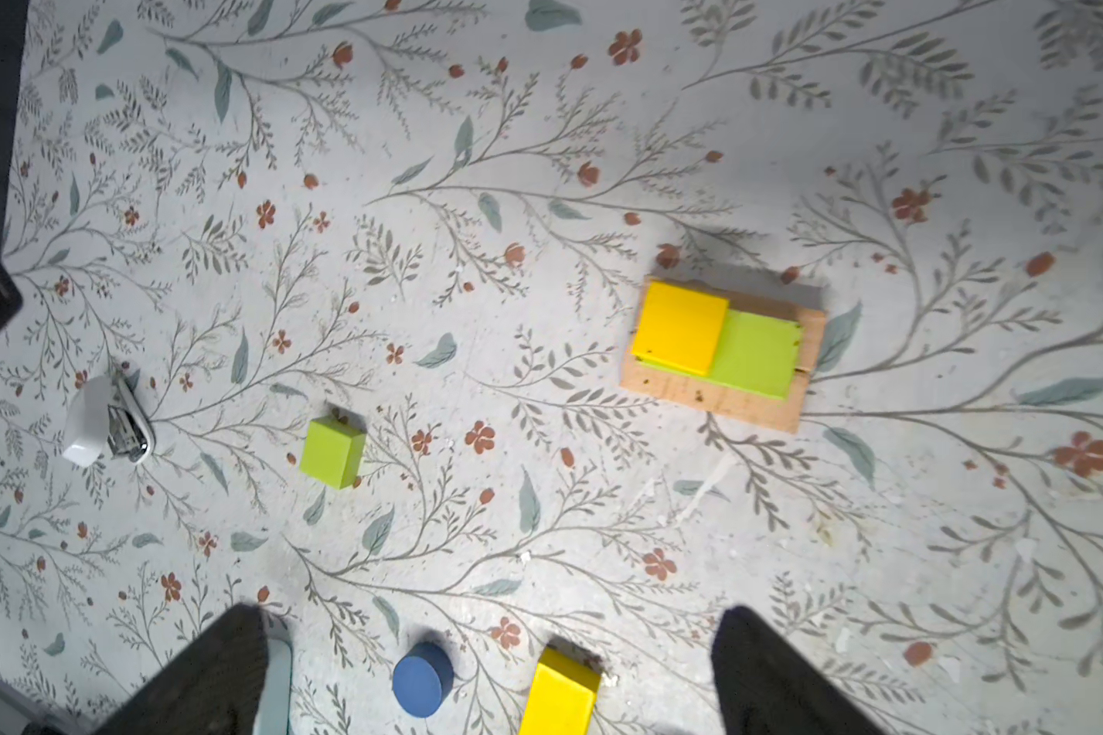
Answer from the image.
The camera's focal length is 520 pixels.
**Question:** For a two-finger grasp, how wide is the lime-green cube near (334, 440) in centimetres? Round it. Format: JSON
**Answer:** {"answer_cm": 3}

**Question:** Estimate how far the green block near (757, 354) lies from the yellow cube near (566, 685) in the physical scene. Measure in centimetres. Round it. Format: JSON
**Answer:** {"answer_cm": 17}

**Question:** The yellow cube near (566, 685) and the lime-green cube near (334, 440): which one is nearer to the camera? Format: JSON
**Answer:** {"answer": "yellow cube"}

